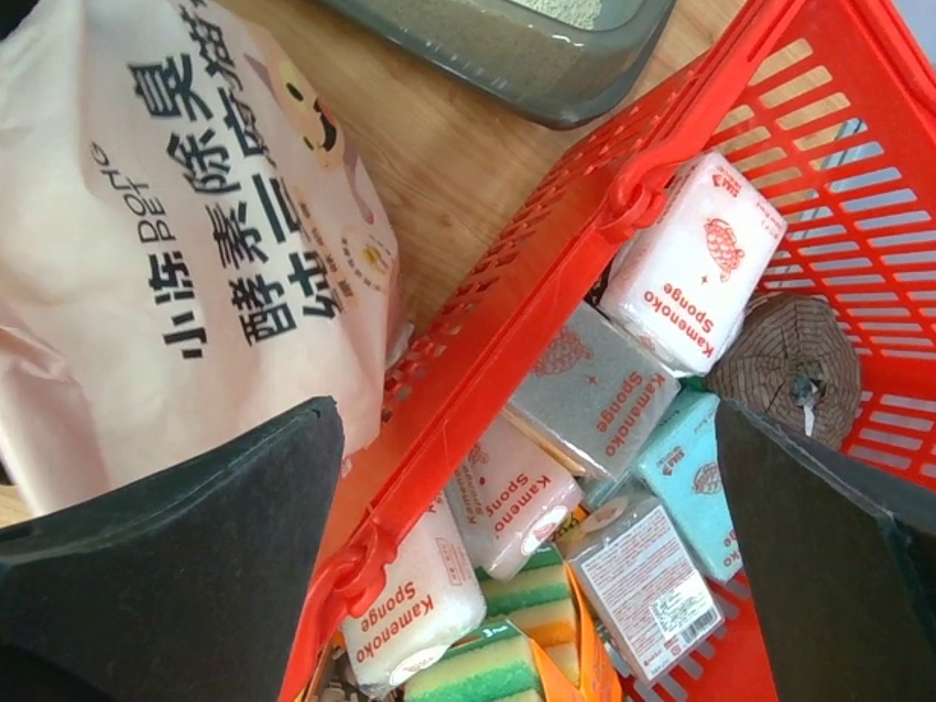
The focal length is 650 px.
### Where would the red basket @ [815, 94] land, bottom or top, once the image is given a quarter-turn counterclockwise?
top

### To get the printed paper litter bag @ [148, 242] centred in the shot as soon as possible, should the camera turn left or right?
left

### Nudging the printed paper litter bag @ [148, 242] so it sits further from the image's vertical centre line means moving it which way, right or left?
left

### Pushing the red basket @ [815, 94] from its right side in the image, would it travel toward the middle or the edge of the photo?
the middle

